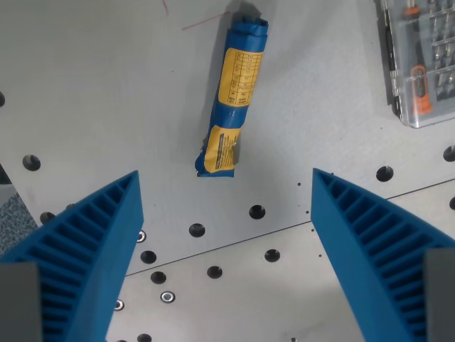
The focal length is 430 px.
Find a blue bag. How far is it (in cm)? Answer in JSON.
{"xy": [234, 96], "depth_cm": 38.3}
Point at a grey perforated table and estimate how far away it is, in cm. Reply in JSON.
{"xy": [99, 92], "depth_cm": 41.3}
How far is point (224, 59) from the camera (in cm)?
38.0
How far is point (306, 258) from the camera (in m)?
0.50
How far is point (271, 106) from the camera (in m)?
0.42
